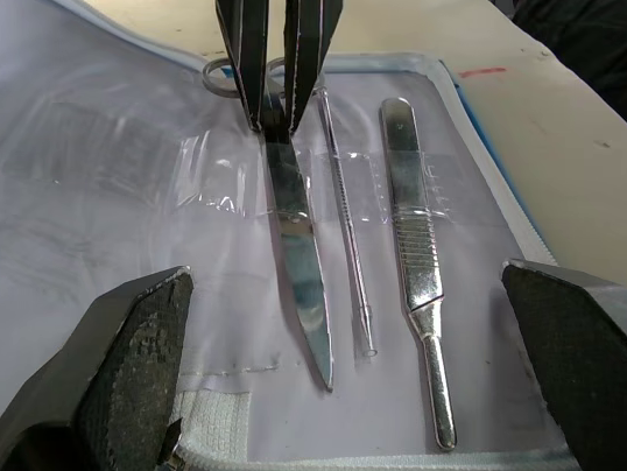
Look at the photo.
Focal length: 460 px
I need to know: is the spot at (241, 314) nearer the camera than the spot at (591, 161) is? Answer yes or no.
yes
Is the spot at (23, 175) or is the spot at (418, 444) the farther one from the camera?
the spot at (23, 175)
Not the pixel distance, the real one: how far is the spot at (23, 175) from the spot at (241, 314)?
72 millimeters
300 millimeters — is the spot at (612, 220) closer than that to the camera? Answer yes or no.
yes
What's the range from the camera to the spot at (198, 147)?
134 millimeters
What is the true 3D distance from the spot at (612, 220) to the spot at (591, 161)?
28 millimeters
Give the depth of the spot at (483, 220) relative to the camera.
115 millimeters
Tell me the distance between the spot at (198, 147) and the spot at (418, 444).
98 millimeters
